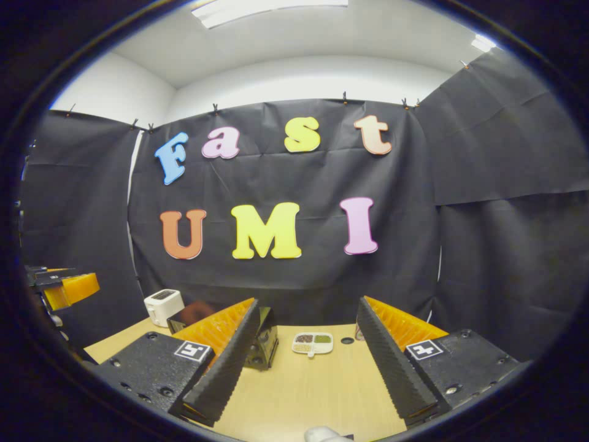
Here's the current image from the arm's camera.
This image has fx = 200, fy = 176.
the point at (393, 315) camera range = 10.2 cm.
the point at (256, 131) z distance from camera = 103.9 cm.
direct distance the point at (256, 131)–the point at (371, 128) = 68.6 cm.
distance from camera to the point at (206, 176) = 99.0 cm.
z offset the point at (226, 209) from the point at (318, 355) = 42.5 cm.
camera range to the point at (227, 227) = 95.4 cm.
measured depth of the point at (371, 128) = 99.1 cm.
